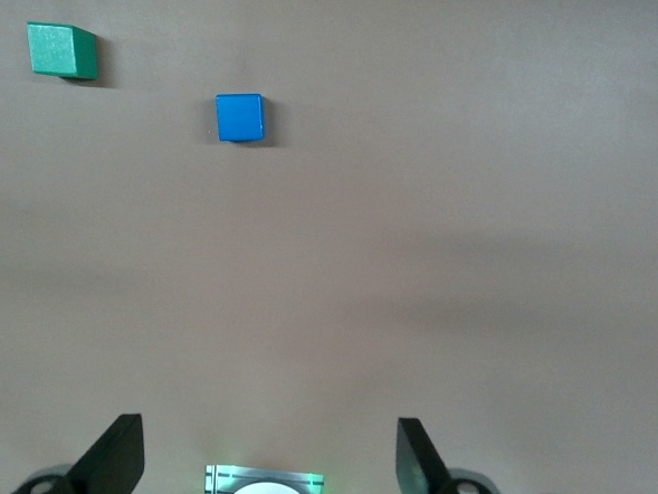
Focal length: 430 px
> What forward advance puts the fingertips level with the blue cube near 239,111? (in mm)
Close to 344 mm.
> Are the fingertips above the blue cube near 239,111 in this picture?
No.
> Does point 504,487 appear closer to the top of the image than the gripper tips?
No.
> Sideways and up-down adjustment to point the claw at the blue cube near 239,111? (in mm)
Shift 57 mm left and 199 mm up.
